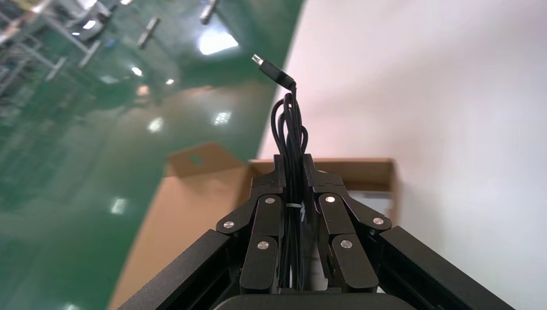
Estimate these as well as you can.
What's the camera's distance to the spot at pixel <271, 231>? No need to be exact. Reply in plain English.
In camera coordinates, the spot at pixel <271, 231> has a depth of 4in.
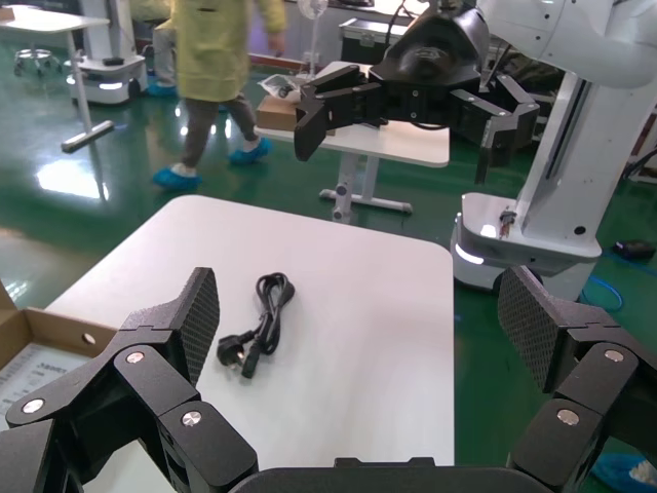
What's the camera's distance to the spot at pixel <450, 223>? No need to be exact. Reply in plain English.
In camera coordinates, the spot at pixel <450, 223> has a depth of 92in.
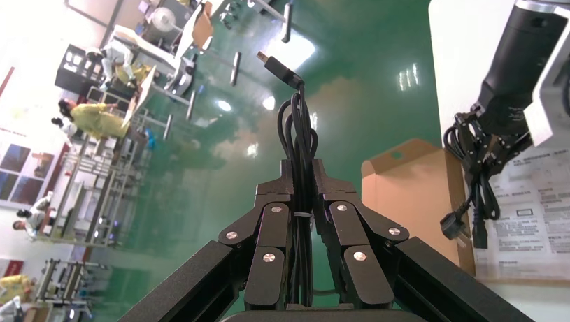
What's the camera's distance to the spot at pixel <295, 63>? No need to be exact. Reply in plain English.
In camera coordinates, the spot at pixel <295, 63> has a depth of 101in.
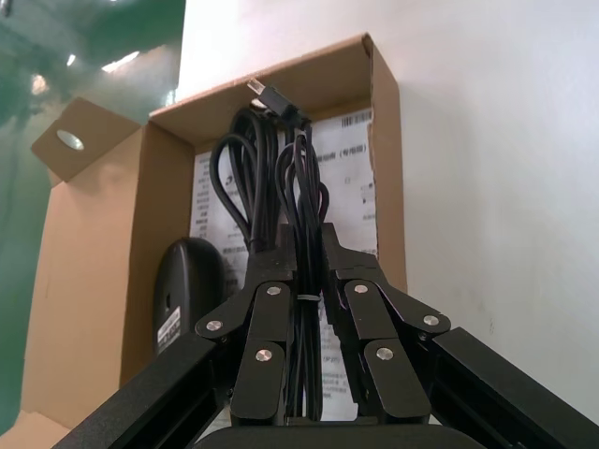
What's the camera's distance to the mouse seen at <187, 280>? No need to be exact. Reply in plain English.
In camera coordinates, the mouse seen at <187, 280> has a depth of 10in.
